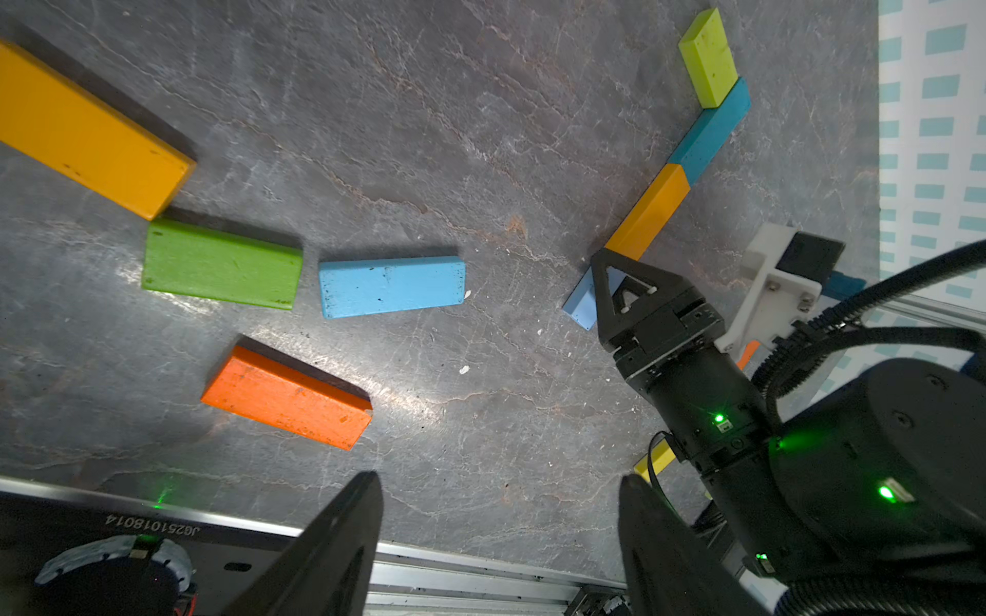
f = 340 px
length the orange block at pixel 262,390 please
I need it in mm.
=> ~88 millimetres
